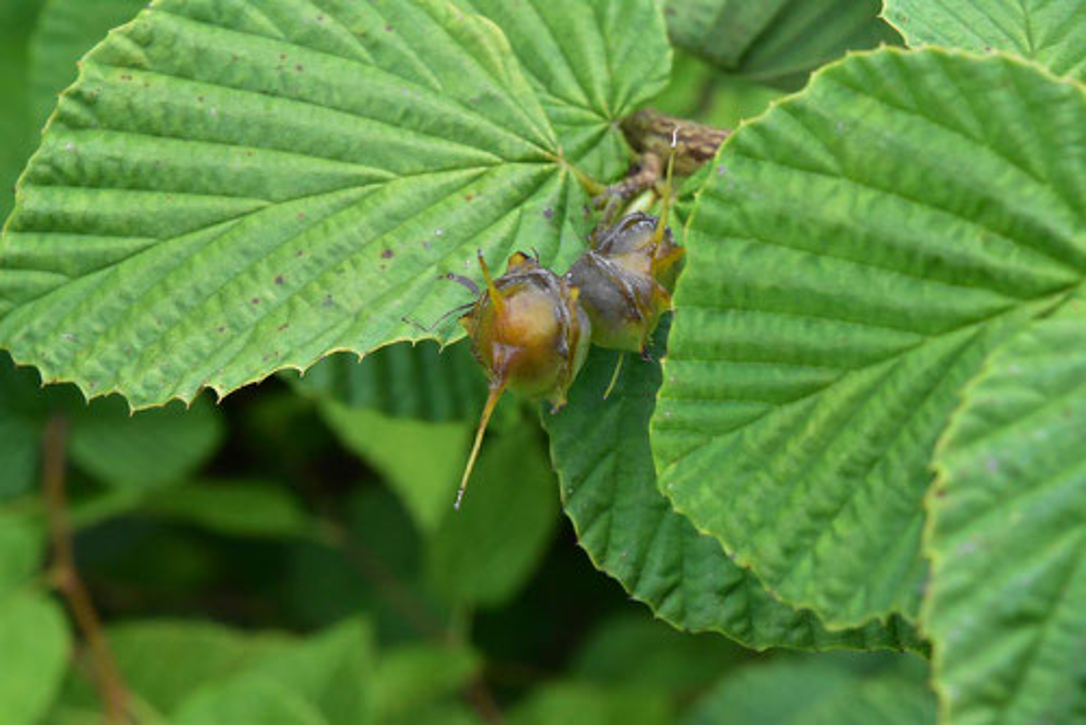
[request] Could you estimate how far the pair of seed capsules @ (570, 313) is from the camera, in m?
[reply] Around 0.129 m.
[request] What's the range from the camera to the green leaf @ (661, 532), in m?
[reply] Around 0.139 m.
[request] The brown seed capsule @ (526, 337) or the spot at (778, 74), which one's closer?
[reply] The brown seed capsule @ (526, 337).
